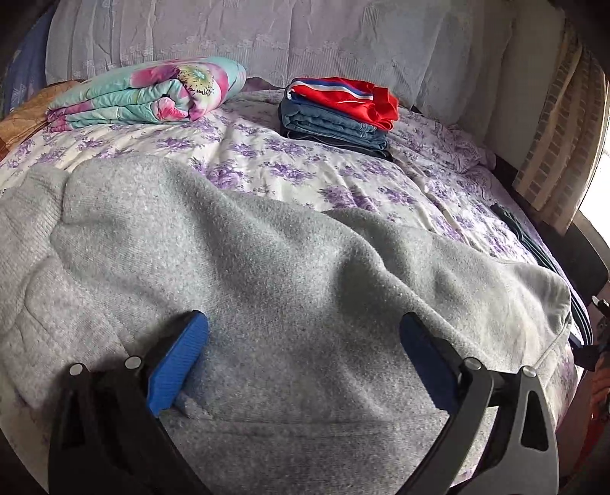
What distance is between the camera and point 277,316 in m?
0.11

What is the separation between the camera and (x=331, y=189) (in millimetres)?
276

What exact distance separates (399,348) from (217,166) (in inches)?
10.02

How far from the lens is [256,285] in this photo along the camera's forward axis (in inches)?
4.32

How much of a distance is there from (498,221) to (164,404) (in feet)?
2.27

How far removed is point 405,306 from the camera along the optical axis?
0.362ft

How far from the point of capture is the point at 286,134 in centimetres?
42.1

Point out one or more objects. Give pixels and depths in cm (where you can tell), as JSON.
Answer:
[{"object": "folded flowered blanket", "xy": [152, 91], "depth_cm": 27.7}, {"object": "curtain", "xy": [552, 152]}, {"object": "purple-flowered cover", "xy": [305, 167], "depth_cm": 31.3}]

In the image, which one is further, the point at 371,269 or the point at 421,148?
the point at 421,148

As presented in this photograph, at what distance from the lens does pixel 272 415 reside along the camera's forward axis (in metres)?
0.08

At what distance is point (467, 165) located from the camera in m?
0.67

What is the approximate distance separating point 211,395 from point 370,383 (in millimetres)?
71

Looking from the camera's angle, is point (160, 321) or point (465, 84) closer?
point (160, 321)

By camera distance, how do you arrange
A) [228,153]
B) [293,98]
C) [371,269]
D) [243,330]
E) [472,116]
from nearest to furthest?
[243,330] → [371,269] → [228,153] → [293,98] → [472,116]

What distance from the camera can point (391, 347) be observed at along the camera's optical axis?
0.340 feet

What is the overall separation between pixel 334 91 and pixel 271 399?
20.25 inches

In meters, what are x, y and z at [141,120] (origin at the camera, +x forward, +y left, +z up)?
(0.296, 0.292, 0.234)

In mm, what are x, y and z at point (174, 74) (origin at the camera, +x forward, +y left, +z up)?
(270, 223, 303)
